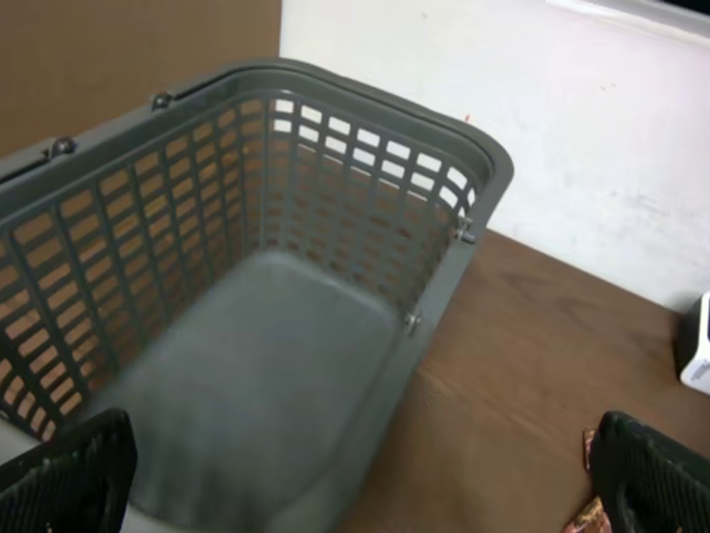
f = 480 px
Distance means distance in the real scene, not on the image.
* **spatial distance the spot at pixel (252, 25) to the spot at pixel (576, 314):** 0.65 m.
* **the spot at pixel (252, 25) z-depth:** 0.72 m.
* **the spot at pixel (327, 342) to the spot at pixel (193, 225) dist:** 0.20 m.
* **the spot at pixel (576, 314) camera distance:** 0.70 m.
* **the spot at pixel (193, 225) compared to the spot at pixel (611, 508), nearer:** The spot at pixel (611, 508).
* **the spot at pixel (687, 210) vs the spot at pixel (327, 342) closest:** The spot at pixel (327, 342).
